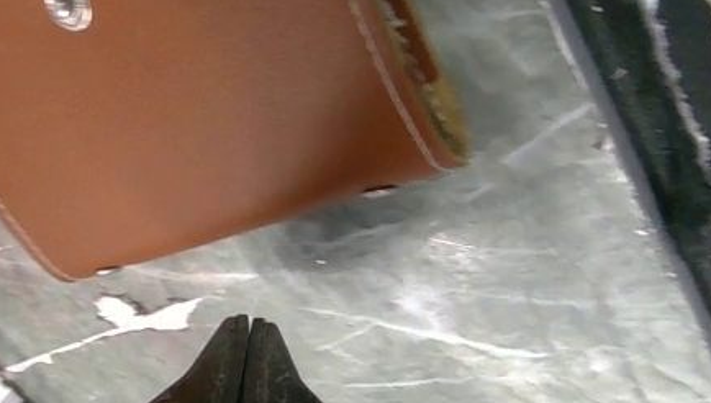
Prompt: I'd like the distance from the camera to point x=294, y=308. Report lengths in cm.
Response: 16.6

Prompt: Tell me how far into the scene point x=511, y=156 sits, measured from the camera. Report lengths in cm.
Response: 13.2

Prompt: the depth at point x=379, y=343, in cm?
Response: 16.4

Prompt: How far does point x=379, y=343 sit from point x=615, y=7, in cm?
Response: 8.7

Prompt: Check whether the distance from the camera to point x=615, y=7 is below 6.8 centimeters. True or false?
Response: false

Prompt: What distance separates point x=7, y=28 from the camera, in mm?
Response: 129

